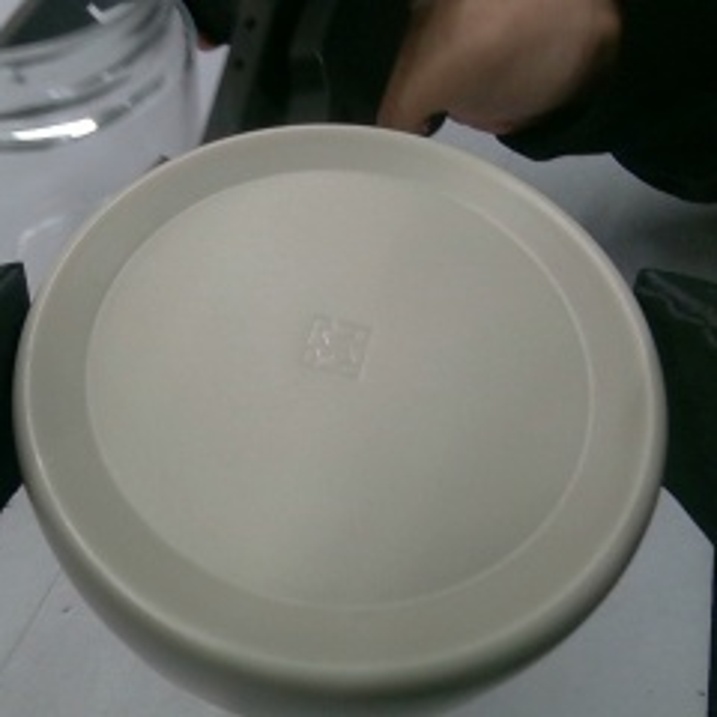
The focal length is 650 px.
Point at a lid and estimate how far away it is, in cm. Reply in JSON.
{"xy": [339, 404], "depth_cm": 7.9}
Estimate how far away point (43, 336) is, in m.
0.08
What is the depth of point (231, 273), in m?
0.09
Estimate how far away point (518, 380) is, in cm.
8.1
